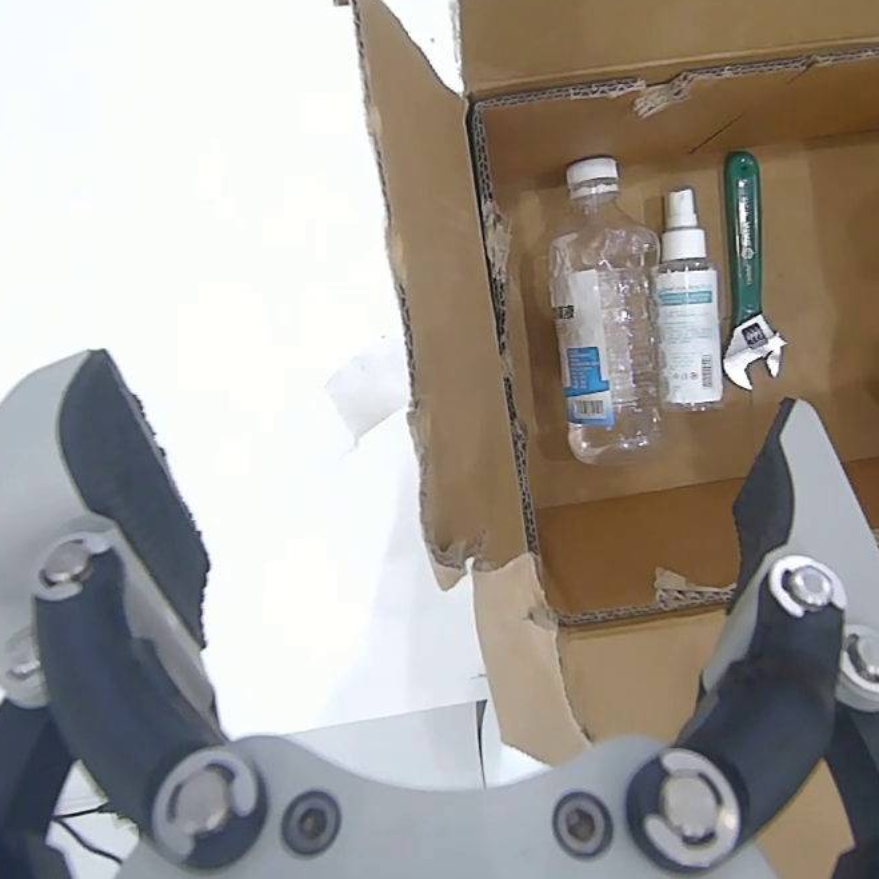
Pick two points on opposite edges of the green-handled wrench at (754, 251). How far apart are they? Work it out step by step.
Physical span ≈ 13.5 cm
Edges: (754, 362), (755, 159)
Apparent span = √((755 - 754)² + (362 - 159)²) = 203 px
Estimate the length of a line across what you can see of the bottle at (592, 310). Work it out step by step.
Physical span ≈ 5.9 cm
Edges: (554, 311), (651, 310)
Apparent span = √((651 - 554)² + (311 - 310)²) = 97 px
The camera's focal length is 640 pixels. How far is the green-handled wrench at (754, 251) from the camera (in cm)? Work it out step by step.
Depth = focal length × physical span / apparent span = 640 × 13.5 / 203 = 42.6 cm
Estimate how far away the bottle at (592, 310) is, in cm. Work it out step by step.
Depth = focal length × physical span / apparent span = 640 × 5.9 / 97 = 38.9 cm
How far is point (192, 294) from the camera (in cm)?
42.5
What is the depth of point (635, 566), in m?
0.337
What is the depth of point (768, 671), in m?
0.078
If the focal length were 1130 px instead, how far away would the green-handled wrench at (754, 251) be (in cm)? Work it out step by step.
Depth = focal length × physical span / apparent span = 1130 × 13.5 / 203 = 75.1 cm
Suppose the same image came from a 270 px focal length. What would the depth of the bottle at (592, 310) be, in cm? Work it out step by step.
Depth = focal length × physical span / apparent span = 270 × 5.9 / 97 = 16.4 cm
